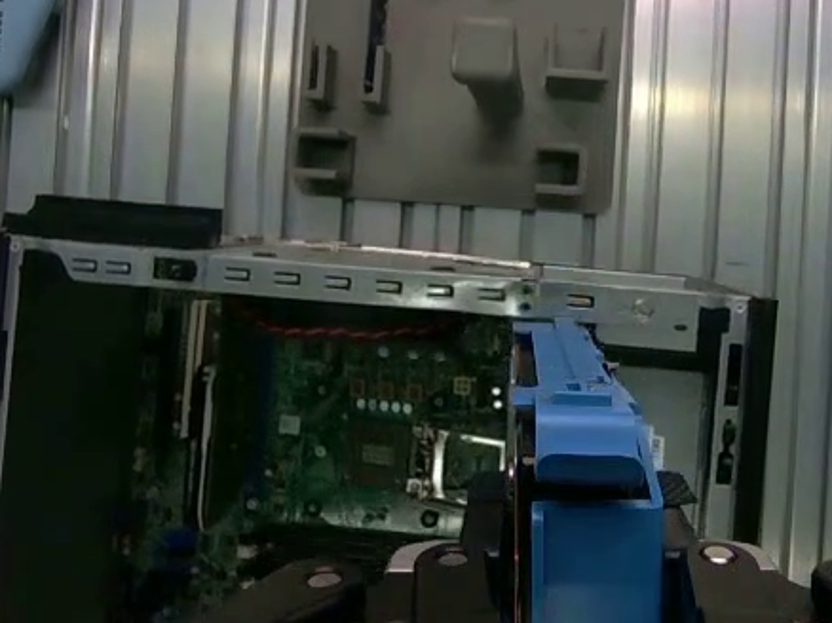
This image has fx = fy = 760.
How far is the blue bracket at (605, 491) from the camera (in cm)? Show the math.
Actual span ≈ 2.0 cm
Opposite edges: (537, 497), (657, 488)
Apparent span = √((657 - 537)² + (497 - 488)²) = 120 px
Depth = focal length · actual span / apparent span = 760 · 2.0 / 120 = 12.7 cm
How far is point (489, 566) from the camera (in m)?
0.111
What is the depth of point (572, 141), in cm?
48.9
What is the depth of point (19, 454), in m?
0.346
